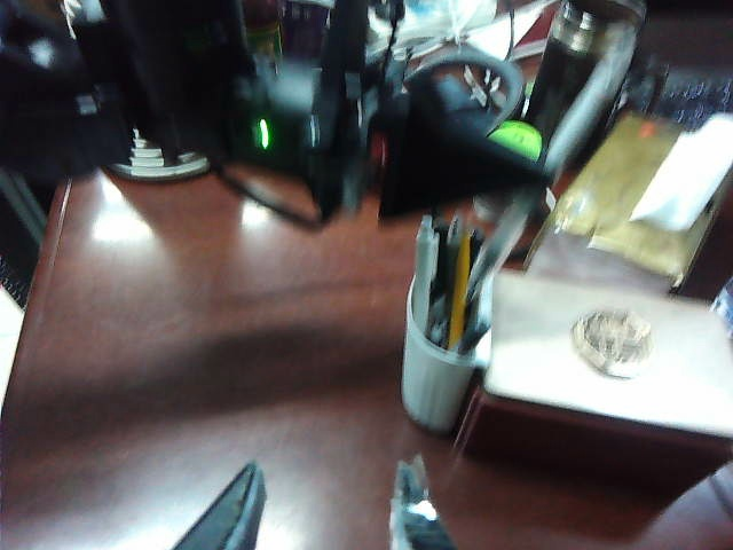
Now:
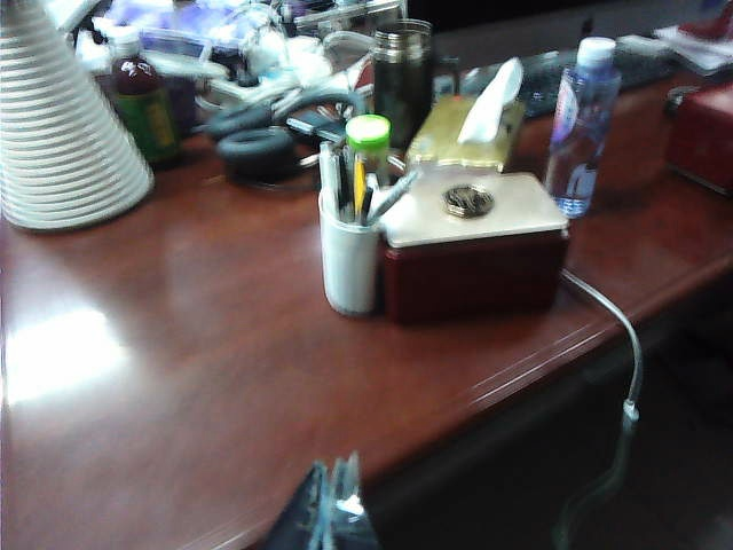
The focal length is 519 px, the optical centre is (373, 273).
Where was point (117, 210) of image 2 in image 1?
[200, 169]
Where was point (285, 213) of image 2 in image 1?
[382, 224]
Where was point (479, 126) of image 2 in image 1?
[668, 203]
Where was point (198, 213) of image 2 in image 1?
[286, 195]
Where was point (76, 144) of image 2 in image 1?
hidden
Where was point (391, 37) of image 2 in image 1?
[585, 16]
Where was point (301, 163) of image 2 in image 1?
hidden
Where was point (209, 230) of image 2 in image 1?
[290, 225]
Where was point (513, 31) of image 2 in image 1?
out of view
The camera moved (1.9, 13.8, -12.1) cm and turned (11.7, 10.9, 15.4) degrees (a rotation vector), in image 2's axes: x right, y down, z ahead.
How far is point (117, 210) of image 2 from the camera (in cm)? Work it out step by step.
Same point in image 1: (200, 169)
Lens distortion: small
Without the rotation = (200, 169) rotated by (-11.7, -10.9, -15.4) degrees = (76, 338)
Shift in y = 338 − 210 = 128 px
Pixels from centre = 338 − 273 = 65 px
Depth = (focal length × move down − pixels from centre × move ahead) / shift = (519 × 13.8 − 65 × (-12.1)) / 128 = (7162.2 − (-786.5)) / 128 = 7948.7 / 128 = 62.1 cm
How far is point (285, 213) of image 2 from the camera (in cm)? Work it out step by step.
Same point in image 1: (382, 224)
Lens distortion: small
Without the rotation = (382, 224) rotated by (-11.7, -10.9, -15.4) degrees = (284, 342)
Shift in y = 342 − 213 = 129 px
Pixels from centre = 342 − 273 = 69 px
Depth = (focal length × move down − pixels from centre × move ahead) / shift = (519 × 13.8 − 69 × (-12.1)) / 129 = (7162.2 − (-834.9)) / 129 = 7997.1 / 129 = 62.0 cm
